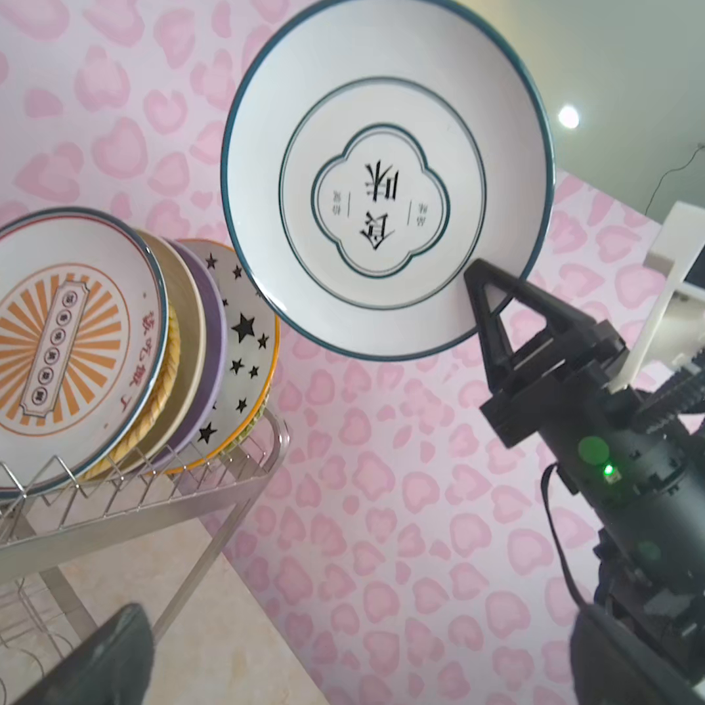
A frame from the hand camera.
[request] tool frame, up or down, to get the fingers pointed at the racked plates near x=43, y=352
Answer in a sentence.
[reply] To aim directly at the racked plates near x=43, y=352, the end effector must shift, in its own frame, down.
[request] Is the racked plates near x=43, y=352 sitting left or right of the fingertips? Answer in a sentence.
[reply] With the gripper as reference, the racked plates near x=43, y=352 sit to the left.
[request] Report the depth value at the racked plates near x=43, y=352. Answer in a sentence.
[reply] The image puts the racked plates near x=43, y=352 at a depth of 32.6 centimeters.
